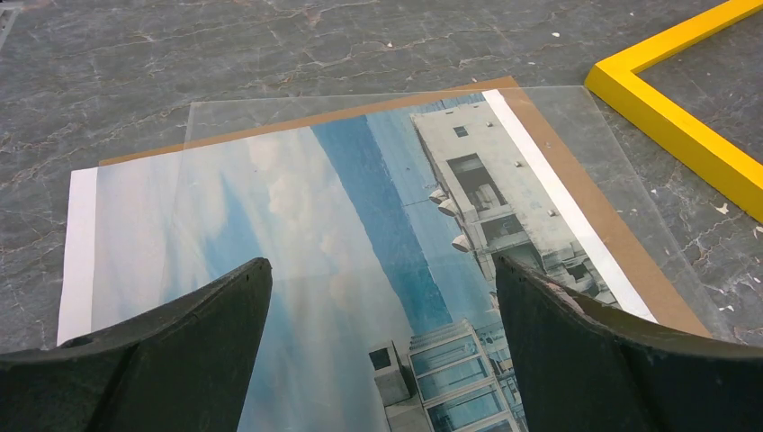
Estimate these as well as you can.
[request] What is the projected distance from the fingertips to the yellow frame rail along the approach direction? Use centimetres. Just the number.
[reply] 10.6
[request] Does the yellow frame rail appear on the left or right relative to the tool tip?
[reply] right
